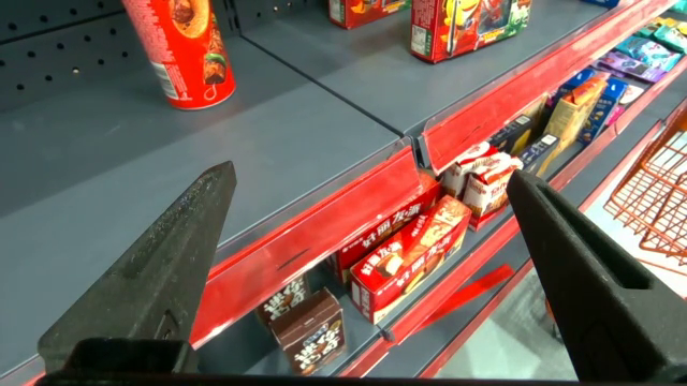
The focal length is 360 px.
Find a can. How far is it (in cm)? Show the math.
Position in the image: (175, 23)
Edge pixels: (150, 60), (218, 29)
Apparent span = √((218 - 150)² + (60 - 29)²) = 75 px
Physical span ≈ 6.1 cm
Distance from the camera = focal length · physical span / apparent span = 360 · 6.1 / 75 = 29.3 cm
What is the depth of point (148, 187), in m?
0.268
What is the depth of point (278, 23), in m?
0.454
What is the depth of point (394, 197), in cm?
29.1
